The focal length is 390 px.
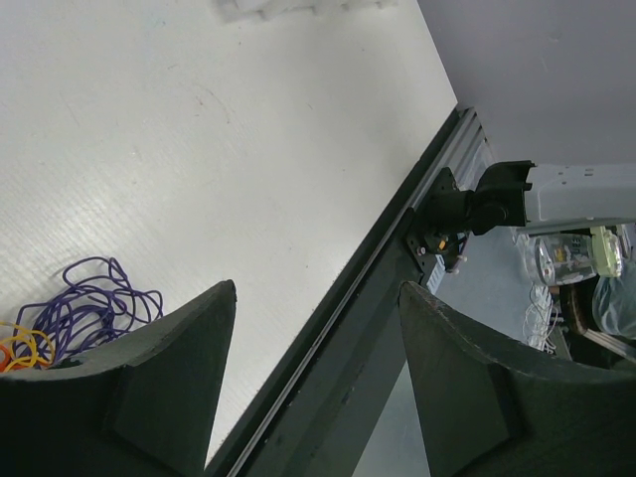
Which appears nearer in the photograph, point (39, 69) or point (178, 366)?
point (178, 366)

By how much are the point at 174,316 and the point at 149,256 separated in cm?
21.8

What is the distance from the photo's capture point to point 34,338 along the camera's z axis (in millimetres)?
234

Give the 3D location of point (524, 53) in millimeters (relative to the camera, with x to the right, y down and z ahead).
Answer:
(357, -335, 675)

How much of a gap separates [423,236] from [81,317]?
455 millimetres

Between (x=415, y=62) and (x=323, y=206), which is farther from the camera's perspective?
(x=415, y=62)

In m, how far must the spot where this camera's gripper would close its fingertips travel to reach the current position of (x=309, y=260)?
0.274

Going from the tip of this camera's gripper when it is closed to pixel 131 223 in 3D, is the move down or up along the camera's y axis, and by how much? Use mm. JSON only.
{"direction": "up", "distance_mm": 34}

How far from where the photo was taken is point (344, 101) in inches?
19.33

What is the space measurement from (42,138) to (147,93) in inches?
3.45

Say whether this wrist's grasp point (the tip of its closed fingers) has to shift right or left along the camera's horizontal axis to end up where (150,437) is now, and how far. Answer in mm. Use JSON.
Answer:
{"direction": "left", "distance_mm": 32}

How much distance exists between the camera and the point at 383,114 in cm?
55.1

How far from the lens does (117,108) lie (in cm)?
29.5

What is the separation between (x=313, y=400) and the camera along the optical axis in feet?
1.330

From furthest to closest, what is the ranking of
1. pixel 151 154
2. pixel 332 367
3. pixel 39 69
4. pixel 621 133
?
pixel 621 133
pixel 332 367
pixel 151 154
pixel 39 69

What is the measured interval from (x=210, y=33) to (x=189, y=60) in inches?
1.58

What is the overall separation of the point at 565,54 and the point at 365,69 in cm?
38.0

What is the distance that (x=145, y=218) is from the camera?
0.303 m

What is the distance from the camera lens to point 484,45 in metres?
0.697

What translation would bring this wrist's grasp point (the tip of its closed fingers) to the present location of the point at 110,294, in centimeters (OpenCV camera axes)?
(-14.4, 1.8, 12.1)

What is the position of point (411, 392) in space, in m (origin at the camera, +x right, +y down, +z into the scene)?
(0.125, 0.200, 0.528)

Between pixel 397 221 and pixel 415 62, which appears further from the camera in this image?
pixel 415 62

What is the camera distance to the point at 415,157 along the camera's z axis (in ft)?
1.985

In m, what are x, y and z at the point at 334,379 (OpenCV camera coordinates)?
(0.016, 0.148, 0.429)

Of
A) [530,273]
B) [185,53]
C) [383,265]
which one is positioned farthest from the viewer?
[530,273]

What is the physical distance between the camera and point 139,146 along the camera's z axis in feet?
0.997

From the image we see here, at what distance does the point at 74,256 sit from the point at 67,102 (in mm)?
108
